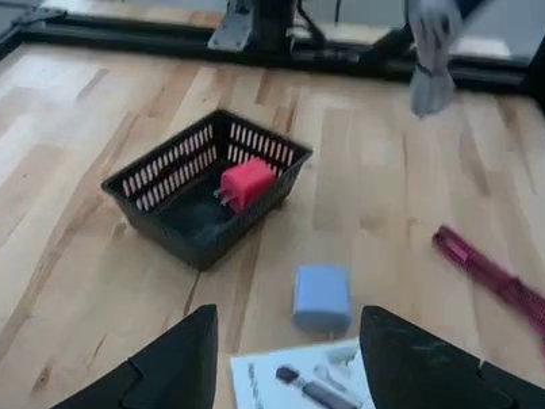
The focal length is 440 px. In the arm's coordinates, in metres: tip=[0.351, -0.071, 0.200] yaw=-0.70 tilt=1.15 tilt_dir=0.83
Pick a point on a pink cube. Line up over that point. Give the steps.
Pink cube: pixel (248, 182)
Spot straight below the gripper: below the picture
Error right in the picture: about -0.001 m
Error up in the picture: about 0.258 m
Picture right, in the arm's axes = (cos(yaw), sin(yaw)) = (cos(-0.70), sin(-0.70)) = (0.765, -0.644)
Picture up, in the arm's axes = (-sin(yaw), cos(yaw)) = (0.644, 0.765)
Move = error right * picture right + error up * picture up = -0.001 * (0.765, -0.644) + 0.258 * (0.644, 0.765) = (0.165, 0.198) m
Target = tip + move = (0.351, -0.071) + (0.165, 0.198) = (0.516, 0.127) m
Distance to move = sqrt(0.165^2 + 0.198^2) = 0.258 m
Lined up already (within 0.02 m)? 0.258 >= 0.02, so no
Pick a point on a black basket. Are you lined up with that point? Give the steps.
Black basket: pixel (207, 183)
Spot straight below the gripper: below the picture
Error right in the picture: about -0.039 m
Error up in the picture: about 0.295 m
Picture right, in the arm's axes = (cos(yaw), sin(yaw)) = (cos(-0.70), sin(-0.70)) = (0.765, -0.644)
Picture up, in the arm's axes = (-sin(yaw), cos(yaw)) = (0.644, 0.765)
Move = error right * picture right + error up * picture up = -0.039 * (0.765, -0.644) + 0.295 * (0.644, 0.765) = (0.160, 0.251) m
Target = tip + move = (0.351, -0.071) + (0.160, 0.251) = (0.511, 0.180) m
Distance to move = sqrt(0.160^2 + 0.251^2) = 0.298 m
Lined up (within 0.02 m)? 0.298 >= 0.02, so no
